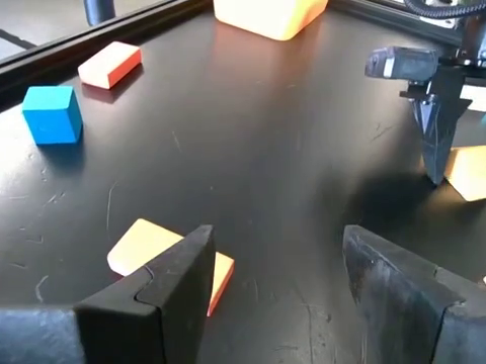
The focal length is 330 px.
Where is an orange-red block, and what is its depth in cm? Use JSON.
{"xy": [114, 61], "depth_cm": 30.0}
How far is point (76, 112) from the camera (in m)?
0.244
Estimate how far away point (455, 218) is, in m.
0.240
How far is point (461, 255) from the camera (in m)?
0.217
